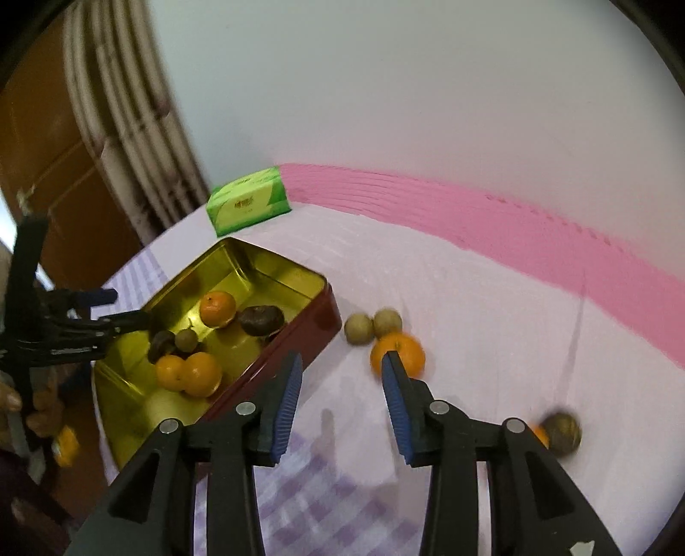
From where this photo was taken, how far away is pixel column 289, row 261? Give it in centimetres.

25.5 cm.

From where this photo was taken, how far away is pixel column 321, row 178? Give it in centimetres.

53.8 cm.

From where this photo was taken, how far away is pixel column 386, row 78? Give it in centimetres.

34.2 cm.

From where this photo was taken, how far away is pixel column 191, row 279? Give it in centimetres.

28.7 cm.

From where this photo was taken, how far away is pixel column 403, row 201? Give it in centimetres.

41.9 cm.

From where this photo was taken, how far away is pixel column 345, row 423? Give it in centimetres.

18.9 cm.

